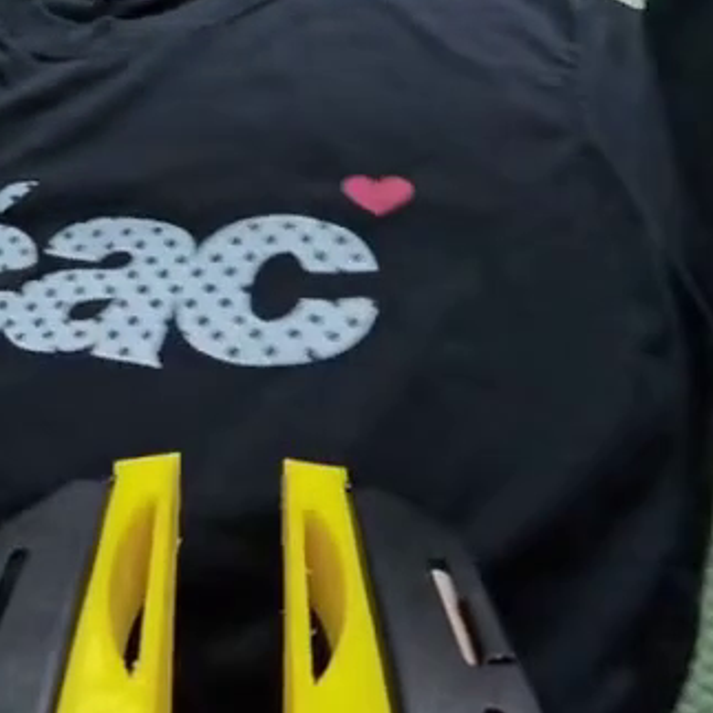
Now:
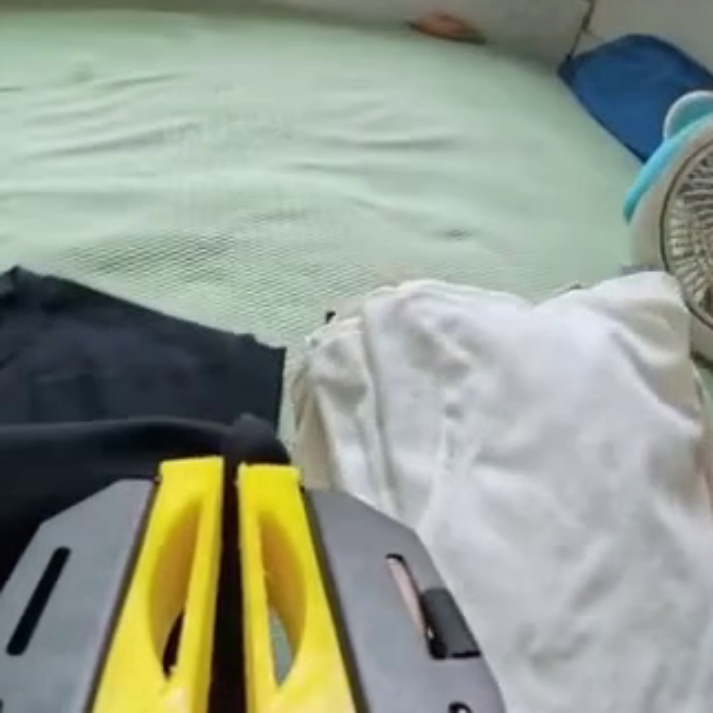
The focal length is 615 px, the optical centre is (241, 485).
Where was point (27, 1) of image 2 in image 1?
out of view
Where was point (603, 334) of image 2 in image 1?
out of view
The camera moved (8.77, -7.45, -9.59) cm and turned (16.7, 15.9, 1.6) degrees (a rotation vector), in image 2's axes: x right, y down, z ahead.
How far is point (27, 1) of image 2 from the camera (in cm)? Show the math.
Same point in image 1: out of view, so can't triangulate
Depth ≈ 98.5 cm
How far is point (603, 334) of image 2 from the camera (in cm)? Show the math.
Same point in image 1: out of view, so can't triangulate
Depth ≈ 30.1 cm
